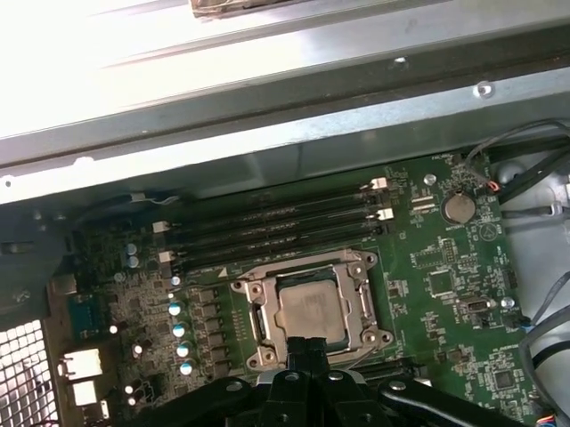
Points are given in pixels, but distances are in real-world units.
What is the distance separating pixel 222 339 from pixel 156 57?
0.222m

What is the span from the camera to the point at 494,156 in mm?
258

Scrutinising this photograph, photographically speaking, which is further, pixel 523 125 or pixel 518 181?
pixel 518 181

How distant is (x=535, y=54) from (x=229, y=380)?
13.2 centimetres

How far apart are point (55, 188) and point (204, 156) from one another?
4.4 cm

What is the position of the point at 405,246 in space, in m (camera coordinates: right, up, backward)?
(0.085, -0.020, -0.245)

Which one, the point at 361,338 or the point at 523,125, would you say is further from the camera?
the point at 361,338

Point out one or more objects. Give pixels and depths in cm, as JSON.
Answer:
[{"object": "coin battery", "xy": [459, 206], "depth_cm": 23.9}]

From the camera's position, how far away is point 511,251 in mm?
257

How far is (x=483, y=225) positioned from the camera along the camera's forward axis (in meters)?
0.245

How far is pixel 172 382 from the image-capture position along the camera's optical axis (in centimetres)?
24.6

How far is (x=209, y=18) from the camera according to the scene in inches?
10.89

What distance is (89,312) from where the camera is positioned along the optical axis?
9.55 inches

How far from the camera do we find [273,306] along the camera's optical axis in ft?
0.781

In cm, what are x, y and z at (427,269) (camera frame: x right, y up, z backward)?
(10.0, -3.6, -24.4)

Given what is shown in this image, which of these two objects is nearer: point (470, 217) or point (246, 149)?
point (246, 149)

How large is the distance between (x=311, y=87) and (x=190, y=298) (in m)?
0.190

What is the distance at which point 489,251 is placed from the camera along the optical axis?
244 millimetres
